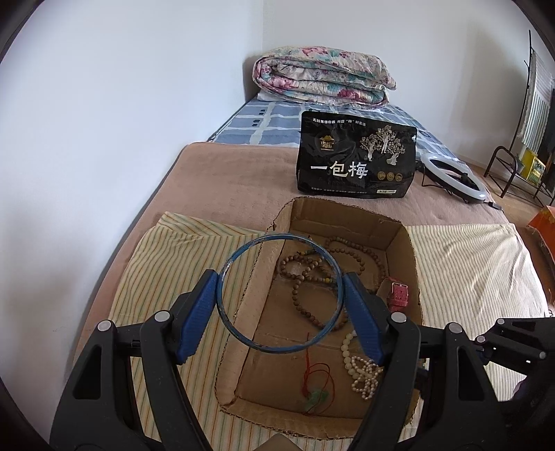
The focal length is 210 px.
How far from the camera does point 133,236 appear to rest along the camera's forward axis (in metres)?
0.30

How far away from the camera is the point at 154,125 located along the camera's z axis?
357 millimetres

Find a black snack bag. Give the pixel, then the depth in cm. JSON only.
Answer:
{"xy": [353, 160], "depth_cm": 36.5}

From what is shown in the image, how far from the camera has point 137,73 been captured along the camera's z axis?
0.26 m

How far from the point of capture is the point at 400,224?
258 mm

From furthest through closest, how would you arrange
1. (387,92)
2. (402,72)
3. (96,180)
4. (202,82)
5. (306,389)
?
(402,72)
(387,92)
(202,82)
(96,180)
(306,389)

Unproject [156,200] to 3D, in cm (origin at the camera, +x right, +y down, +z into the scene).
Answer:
(-23.7, -3.5, 36.6)

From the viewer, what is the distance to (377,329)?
68 millimetres

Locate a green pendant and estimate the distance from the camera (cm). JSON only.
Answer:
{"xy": [317, 396], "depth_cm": 15.6}

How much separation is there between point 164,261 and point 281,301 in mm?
171

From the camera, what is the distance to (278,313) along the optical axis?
226mm

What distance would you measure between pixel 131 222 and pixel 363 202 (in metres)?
0.44

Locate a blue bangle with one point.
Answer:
(242, 338)

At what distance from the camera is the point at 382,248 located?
294 millimetres

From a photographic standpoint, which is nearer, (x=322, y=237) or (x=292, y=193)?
(x=322, y=237)

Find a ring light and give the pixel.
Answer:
(451,173)

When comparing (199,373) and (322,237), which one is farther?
(322,237)

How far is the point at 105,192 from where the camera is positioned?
0.26 meters

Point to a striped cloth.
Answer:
(468, 271)

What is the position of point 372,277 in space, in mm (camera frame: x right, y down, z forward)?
(126, 78, 261)

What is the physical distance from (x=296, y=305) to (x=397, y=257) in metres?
0.15

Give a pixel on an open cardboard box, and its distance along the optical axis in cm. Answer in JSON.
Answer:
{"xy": [347, 222], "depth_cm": 28.9}

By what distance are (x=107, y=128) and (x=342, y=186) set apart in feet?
1.39
